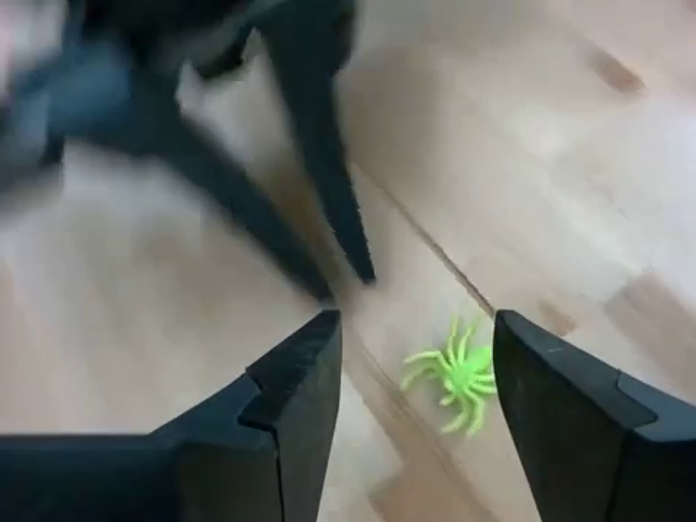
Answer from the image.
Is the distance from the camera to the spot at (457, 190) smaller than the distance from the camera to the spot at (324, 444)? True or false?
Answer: false
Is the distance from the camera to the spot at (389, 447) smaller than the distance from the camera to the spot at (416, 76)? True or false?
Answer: true
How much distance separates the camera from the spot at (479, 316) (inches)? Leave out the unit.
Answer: 5.3
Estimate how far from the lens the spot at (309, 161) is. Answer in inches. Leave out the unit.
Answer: 5.0
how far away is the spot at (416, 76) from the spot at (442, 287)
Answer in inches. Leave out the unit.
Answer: 3.1
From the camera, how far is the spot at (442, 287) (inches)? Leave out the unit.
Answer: 5.6
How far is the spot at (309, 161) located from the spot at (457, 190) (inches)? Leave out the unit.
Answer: 2.0
